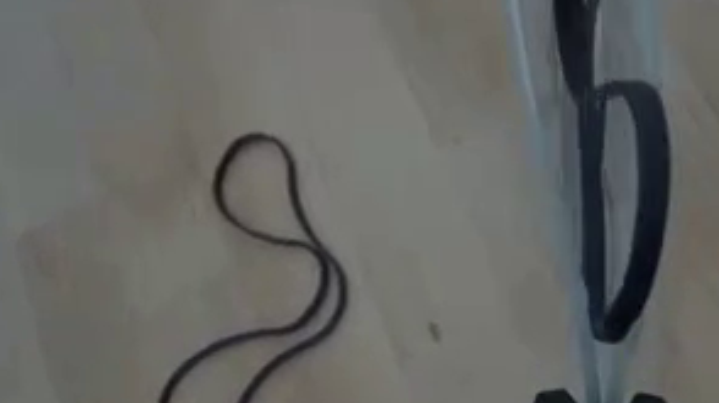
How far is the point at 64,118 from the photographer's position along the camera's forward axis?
0.357 meters

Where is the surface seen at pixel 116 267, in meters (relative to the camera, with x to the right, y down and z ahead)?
(-0.091, 0.026, 0.324)

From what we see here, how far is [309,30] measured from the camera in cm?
31.9

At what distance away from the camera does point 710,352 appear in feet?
0.728

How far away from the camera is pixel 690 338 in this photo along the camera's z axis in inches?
8.89

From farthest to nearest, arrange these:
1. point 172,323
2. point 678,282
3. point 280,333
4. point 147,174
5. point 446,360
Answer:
point 147,174 → point 172,323 → point 280,333 → point 446,360 → point 678,282

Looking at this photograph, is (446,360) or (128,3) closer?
(446,360)

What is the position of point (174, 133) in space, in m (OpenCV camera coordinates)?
(-0.069, -0.025, 0.331)

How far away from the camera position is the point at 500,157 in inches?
10.65

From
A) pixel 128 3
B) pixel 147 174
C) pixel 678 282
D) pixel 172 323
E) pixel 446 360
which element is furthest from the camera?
pixel 128 3

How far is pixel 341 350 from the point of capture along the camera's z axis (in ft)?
0.899

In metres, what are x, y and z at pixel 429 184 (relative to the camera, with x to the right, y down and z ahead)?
(0.025, -0.006, 0.279)

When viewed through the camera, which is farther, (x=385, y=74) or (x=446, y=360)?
(x=385, y=74)

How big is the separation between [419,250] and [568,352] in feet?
0.206

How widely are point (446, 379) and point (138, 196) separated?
0.146m

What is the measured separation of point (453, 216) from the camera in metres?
0.271

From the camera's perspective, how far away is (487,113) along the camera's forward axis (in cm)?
27.7

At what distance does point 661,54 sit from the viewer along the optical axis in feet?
0.843

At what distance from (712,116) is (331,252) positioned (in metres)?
0.137

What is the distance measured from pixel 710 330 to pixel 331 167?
0.475 ft

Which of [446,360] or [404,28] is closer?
[446,360]

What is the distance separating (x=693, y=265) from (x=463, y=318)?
7.6 cm
